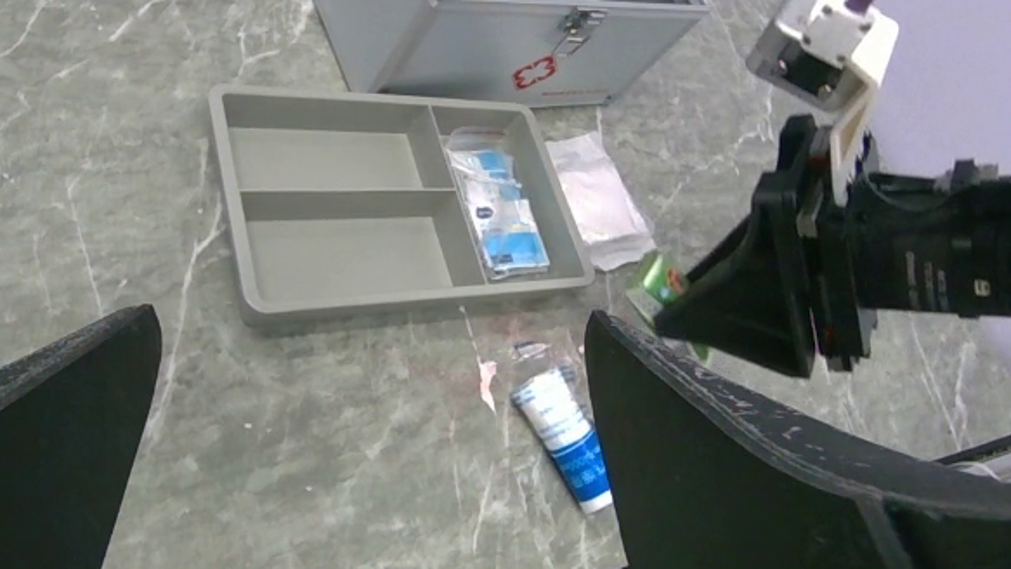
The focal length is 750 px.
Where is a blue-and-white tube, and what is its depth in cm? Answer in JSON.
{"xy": [541, 398], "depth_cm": 43.9}
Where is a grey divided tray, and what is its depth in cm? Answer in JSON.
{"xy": [354, 235], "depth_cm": 46.7}
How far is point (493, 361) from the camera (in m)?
0.466
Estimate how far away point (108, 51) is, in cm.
45.2
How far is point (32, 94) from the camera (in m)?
0.418
